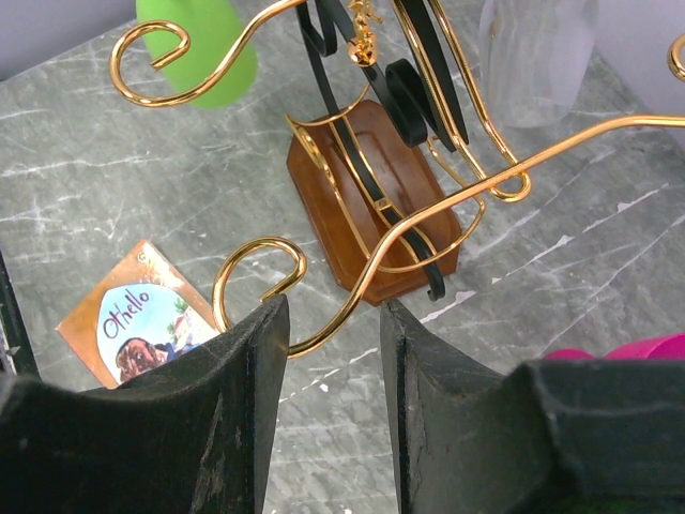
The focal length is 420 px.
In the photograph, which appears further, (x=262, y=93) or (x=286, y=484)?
(x=262, y=93)

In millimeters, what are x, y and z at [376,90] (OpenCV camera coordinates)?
(15, -97, 249)

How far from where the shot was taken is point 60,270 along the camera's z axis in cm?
45.3

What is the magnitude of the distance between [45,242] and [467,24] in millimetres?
547

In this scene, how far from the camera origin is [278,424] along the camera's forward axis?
0.401 m

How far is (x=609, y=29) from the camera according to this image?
18.01 inches

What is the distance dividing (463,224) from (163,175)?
1.106 ft

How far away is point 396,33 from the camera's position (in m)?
0.502

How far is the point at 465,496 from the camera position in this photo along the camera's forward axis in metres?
0.061

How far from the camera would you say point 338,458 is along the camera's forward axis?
39.0cm

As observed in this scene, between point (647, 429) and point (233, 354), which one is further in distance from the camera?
point (233, 354)

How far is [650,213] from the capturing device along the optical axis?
0.429m

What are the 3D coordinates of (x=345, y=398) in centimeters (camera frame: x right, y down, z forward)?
(-0.5, 13.9, 40.3)

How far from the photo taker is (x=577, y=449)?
0.110 feet

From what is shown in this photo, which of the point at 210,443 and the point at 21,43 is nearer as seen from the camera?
the point at 210,443

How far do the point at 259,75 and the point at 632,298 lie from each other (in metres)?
0.471

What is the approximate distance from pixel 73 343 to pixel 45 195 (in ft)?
0.584
